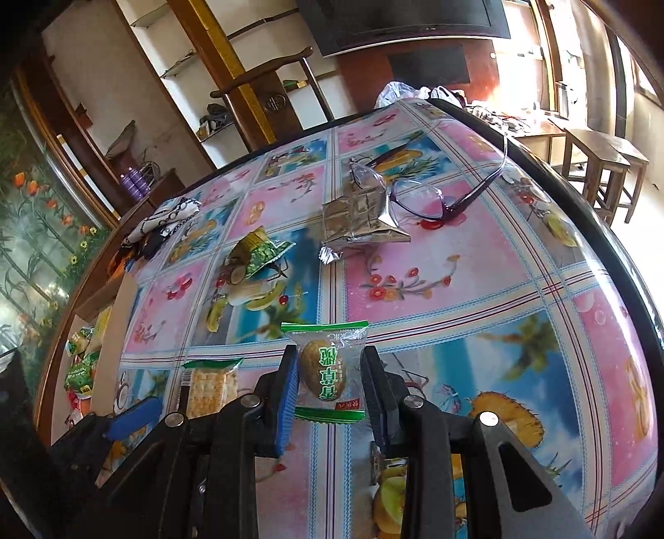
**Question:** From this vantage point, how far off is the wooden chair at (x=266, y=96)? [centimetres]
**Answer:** 82.0

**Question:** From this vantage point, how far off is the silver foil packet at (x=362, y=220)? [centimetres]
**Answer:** 19.0

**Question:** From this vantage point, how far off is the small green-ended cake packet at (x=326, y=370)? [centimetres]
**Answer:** 11.0

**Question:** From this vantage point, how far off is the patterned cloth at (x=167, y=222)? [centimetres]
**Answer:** 41.0

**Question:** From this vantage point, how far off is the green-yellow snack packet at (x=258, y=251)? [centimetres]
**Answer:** 22.4

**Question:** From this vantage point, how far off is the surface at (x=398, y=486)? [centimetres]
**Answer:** 9.7

